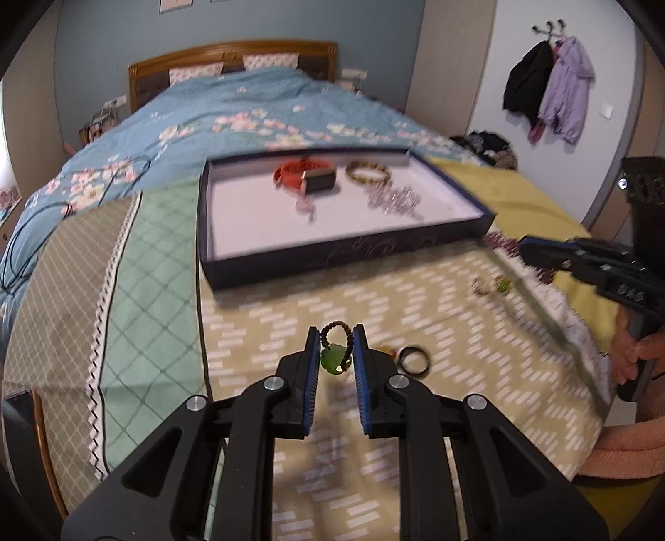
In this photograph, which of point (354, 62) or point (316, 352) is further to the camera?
point (354, 62)

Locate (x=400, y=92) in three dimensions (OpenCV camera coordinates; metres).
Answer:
(0.679, -1.837, 2.164)

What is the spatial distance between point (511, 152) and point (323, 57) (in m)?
1.687

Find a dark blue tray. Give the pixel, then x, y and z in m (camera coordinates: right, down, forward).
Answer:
[315, 260], at (-0.015, -0.005, 0.190)

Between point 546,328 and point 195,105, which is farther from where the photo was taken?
point 195,105

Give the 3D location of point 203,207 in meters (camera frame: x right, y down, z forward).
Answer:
(-0.118, -0.054, 0.204)

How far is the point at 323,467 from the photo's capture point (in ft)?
0.338

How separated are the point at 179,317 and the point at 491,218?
12.44 inches

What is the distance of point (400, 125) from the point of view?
967 millimetres

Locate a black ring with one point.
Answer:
[413,360]

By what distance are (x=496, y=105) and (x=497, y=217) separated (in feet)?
5.946

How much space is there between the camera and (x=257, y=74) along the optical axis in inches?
54.81

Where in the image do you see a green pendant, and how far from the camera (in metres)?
[334,358], 0.128 metres

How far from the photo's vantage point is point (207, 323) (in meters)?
0.154

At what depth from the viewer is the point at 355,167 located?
33.9 cm

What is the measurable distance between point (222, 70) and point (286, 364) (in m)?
2.230

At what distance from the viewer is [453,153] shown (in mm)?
777

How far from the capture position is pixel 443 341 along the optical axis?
0.166 metres

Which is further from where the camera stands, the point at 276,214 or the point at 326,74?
the point at 326,74

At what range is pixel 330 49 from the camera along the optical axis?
5.292 feet
